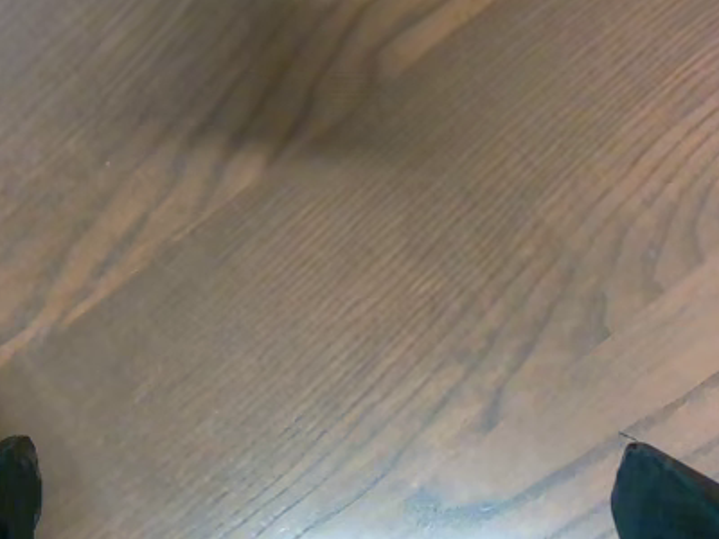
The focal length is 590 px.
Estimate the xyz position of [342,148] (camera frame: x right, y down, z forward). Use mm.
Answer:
(-10, -67, 322)

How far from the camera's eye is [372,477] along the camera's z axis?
29.8 cm

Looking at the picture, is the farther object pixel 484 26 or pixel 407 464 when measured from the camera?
pixel 484 26

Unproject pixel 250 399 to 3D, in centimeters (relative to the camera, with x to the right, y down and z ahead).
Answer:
(-5.7, 6.9, 30.4)

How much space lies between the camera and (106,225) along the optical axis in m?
0.318

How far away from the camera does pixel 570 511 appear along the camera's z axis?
0.295 m

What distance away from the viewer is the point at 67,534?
0.296 m

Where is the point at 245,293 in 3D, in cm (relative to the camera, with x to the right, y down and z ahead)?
(-6.2, 1.3, 31.1)

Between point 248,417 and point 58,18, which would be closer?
point 248,417

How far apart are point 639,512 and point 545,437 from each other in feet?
0.736

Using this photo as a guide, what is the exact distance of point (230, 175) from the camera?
0.320 meters

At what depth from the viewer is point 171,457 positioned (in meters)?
0.301

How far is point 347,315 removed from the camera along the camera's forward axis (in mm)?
309

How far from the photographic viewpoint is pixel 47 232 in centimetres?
31.8

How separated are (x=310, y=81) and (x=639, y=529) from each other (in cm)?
28.8

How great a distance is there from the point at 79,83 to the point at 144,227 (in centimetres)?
9.6

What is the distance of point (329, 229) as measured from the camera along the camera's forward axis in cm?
31.6

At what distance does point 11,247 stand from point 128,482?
147 millimetres

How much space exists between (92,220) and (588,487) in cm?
29.8

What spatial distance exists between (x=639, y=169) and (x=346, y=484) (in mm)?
226

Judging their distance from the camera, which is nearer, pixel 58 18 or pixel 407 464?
pixel 407 464
